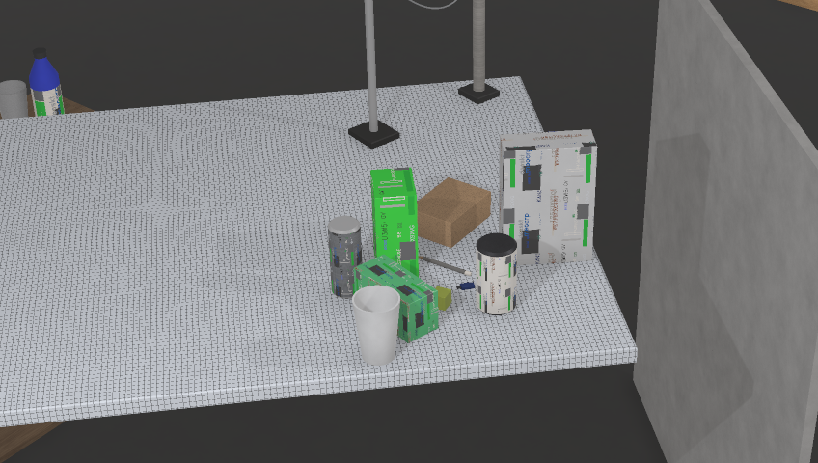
Give me the depth of the box at 451,211. (Unit: m)
2.70 m
Please report the distance between the lens and the pen at 446,265. (Unit: m)
2.64 m
What is the depth value of the can at 496,274? (Unit: m)
2.48 m
